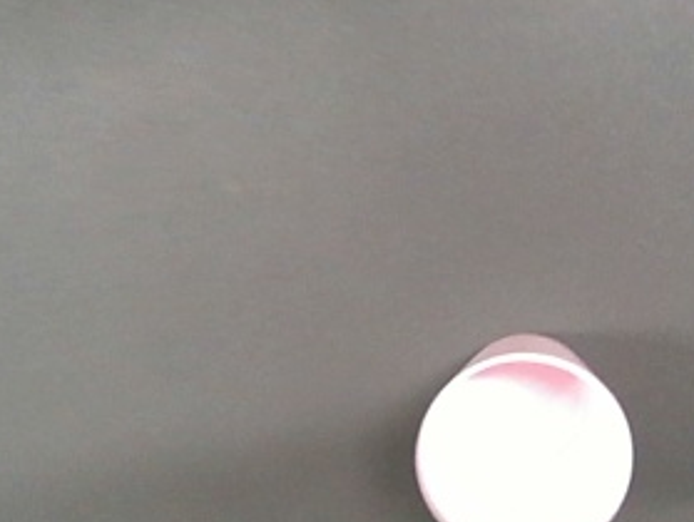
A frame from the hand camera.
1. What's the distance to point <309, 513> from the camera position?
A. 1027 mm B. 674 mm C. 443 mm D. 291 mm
C. 443 mm
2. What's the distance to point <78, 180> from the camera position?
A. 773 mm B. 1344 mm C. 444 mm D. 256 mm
C. 444 mm
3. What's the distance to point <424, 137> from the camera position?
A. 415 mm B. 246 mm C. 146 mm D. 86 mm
A. 415 mm
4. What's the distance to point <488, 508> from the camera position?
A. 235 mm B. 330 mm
B. 330 mm
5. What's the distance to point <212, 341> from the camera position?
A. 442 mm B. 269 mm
A. 442 mm
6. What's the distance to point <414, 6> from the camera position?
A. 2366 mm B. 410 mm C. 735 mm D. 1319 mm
B. 410 mm
